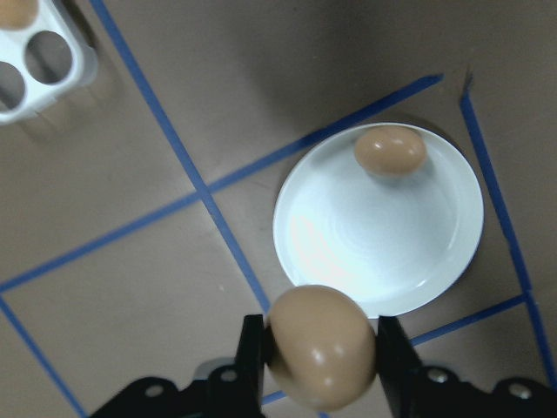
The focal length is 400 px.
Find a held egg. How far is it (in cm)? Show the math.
Location: (321, 346)
Opposite edges: (281, 357), (374, 335)
Size in the image = √((374 − 281)² + (357 − 335)²) = 96 px
Actual size ≈ 3.4 cm
Depth = focal length × actual size ÷ size in the image = 400 × 3.4 ÷ 96 = 14.2 cm
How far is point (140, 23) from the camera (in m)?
0.314
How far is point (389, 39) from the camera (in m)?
0.319
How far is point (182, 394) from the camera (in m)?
0.105
